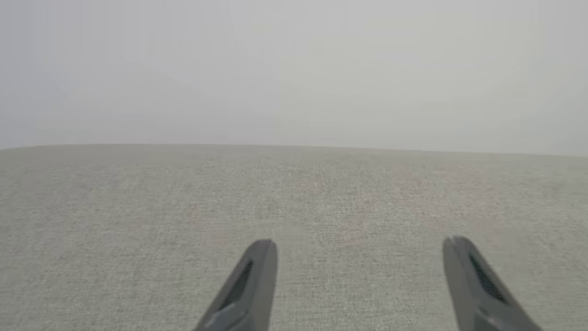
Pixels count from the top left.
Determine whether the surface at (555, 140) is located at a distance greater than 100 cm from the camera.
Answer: no
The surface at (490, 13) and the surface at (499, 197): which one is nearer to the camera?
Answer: surface at (499, 197)
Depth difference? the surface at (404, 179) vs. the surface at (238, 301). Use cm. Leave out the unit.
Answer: 28.2
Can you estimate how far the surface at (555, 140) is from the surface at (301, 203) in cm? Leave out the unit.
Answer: 52.6
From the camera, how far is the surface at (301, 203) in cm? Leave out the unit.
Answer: 33.4
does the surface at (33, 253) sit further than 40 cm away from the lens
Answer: no
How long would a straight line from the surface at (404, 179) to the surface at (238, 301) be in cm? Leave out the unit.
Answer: 30.3
